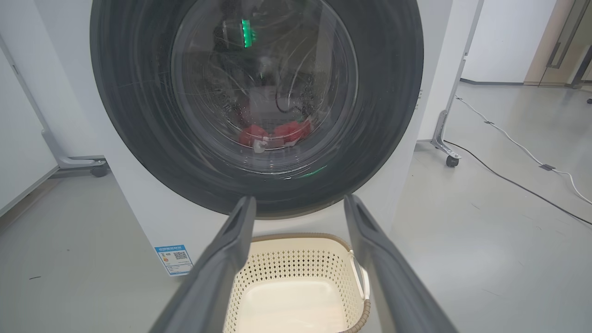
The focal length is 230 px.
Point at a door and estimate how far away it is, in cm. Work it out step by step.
Pixel: (138, 116)
Edges: (105, 109), (413, 109)
Apparent span = 413 - 105 = 308 px
True span ≈ 45.1 cm
Distance = focal length * true span / apparent span = 230 * 45.1 / 308 = 33.7 cm
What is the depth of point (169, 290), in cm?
48.3
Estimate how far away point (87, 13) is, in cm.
25.7
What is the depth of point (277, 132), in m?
0.441
